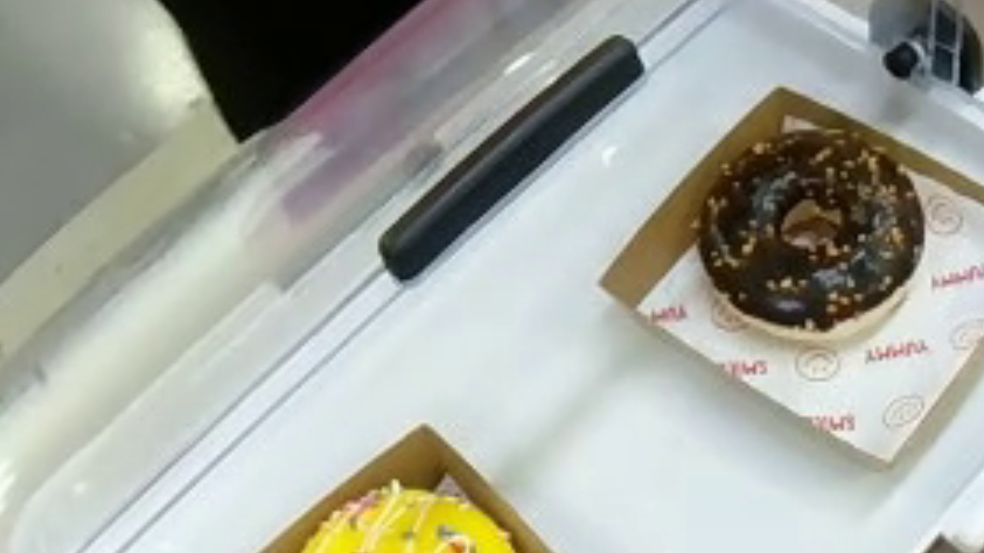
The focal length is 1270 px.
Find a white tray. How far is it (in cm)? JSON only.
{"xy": [719, 530], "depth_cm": 48.8}
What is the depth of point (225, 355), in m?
0.326
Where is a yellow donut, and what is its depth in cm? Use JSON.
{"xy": [393, 540], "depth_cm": 46.8}
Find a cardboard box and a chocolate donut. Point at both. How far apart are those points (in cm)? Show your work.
Cardboard box: pixel (667, 236), depth ≈ 53.0 cm
Chocolate donut: pixel (814, 218), depth ≈ 52.3 cm
Gap in the image plane ≈ 6.2 cm
Depth gap = 53.0 - 52.3 = 0.7 cm
Distance = √(gap in the image plane² + depth gap²) = √(6.2² + 0.7²) = 6.2 cm
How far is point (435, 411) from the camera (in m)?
0.529
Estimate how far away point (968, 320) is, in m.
0.512
